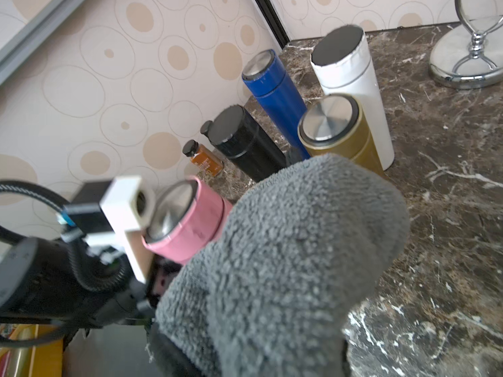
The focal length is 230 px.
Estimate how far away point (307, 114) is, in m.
0.23
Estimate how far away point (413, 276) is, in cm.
30.3
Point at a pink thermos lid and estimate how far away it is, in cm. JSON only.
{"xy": [190, 212], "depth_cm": 16.9}
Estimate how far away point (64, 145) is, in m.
0.52
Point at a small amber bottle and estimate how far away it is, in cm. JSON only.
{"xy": [202, 156], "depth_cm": 58.3}
